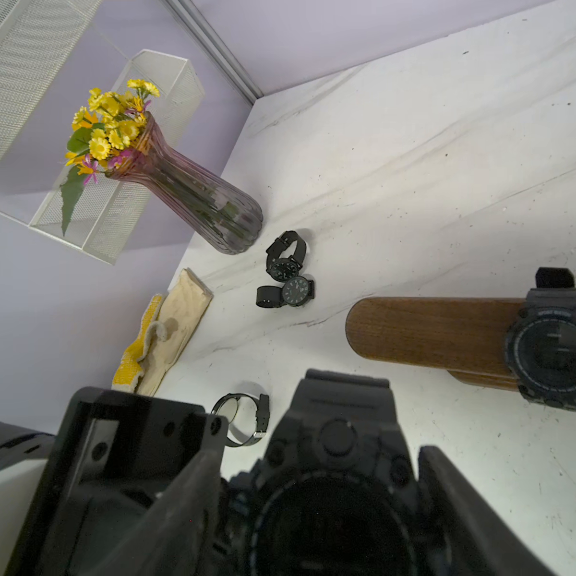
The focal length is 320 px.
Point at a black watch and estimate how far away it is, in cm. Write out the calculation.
Position in the image: (293, 294)
Opposite edges: (256, 293), (314, 290)
Apparent size = √((314 - 256)² + (293 - 290)²) = 58 px
Physical size ≈ 8.2 cm
Depth = focal length · physical size / apparent size = 320 · 8.2 / 58 = 45.2 cm
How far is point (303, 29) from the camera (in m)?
0.59
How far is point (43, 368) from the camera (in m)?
0.55
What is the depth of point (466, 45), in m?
0.44
